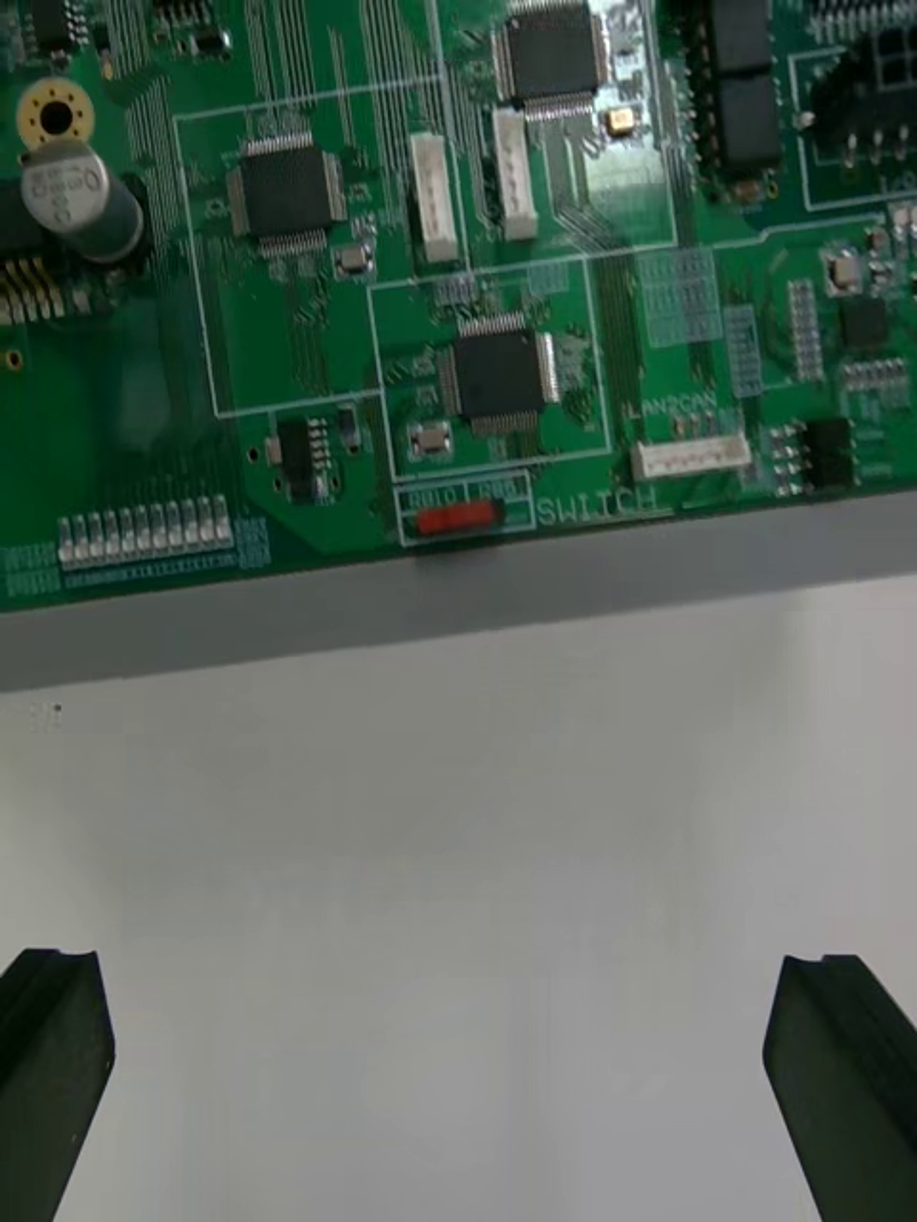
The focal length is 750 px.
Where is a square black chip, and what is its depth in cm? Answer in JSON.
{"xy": [558, 48], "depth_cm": 8.7}
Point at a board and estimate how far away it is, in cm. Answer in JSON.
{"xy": [220, 291], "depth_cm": 9.1}
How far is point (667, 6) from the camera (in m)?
0.087
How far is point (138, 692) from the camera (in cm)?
24.1
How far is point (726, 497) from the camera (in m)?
0.090
